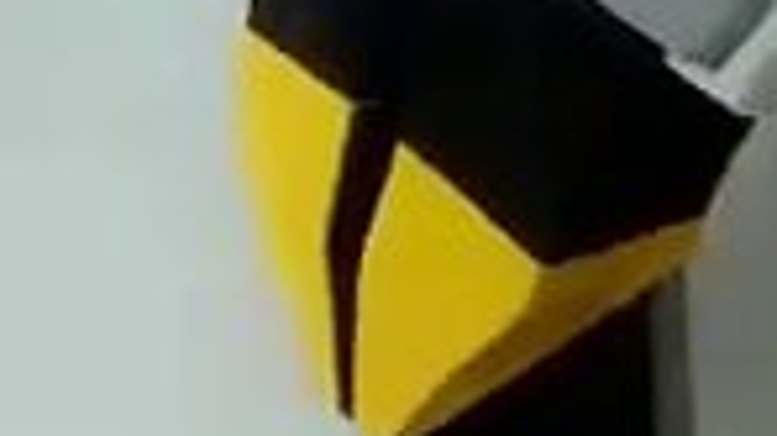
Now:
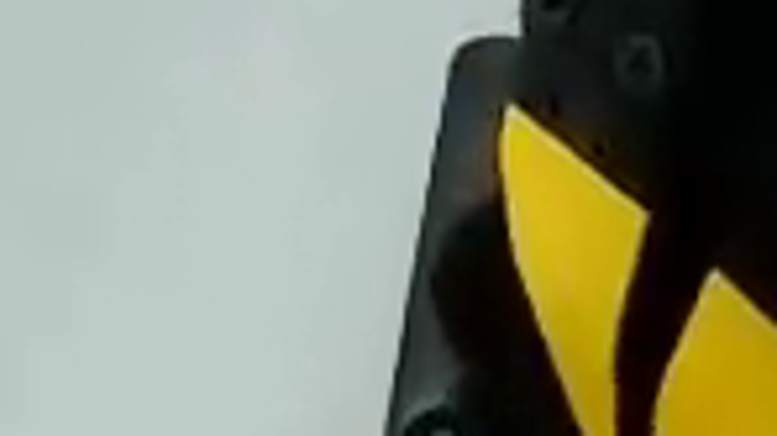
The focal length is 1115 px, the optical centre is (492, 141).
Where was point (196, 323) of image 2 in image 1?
[37, 390]
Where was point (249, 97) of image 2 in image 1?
[22, 172]
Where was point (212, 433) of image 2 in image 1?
out of view
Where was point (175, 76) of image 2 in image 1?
out of view
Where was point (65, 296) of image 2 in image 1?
out of view
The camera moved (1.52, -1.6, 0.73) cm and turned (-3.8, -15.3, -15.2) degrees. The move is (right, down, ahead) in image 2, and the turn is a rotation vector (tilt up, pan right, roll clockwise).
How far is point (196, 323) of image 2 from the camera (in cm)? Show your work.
Same point in image 1: (37, 390)
Lens distortion: too large to triangulate
Depth ≈ 18.1 cm
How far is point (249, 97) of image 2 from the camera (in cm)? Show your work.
Same point in image 1: (22, 172)
Lens distortion: too large to triangulate
Depth ≈ 20.8 cm
